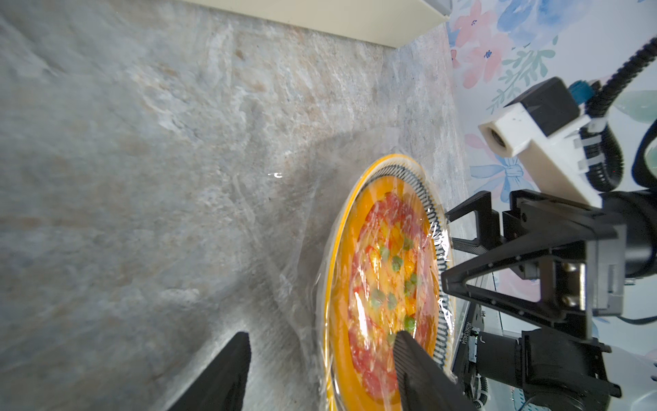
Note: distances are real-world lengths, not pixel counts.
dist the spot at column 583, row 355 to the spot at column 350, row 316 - 14.4 inches
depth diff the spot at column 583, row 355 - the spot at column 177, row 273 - 7.7 inches
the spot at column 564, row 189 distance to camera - 6.7 inches
